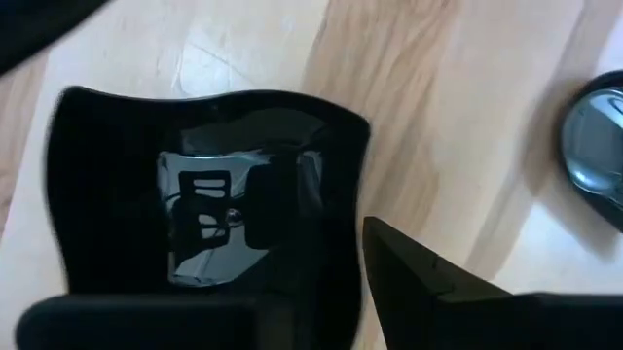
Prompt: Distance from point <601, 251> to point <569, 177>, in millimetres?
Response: About 52 millimetres apart.

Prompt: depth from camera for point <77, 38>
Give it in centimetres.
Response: I'd say 11 centimetres.

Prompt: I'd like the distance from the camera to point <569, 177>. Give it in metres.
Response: That's 0.12 metres.

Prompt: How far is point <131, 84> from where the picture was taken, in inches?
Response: Depth: 5 inches.

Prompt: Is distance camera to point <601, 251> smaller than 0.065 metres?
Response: No.

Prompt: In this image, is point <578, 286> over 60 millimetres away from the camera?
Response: Yes.

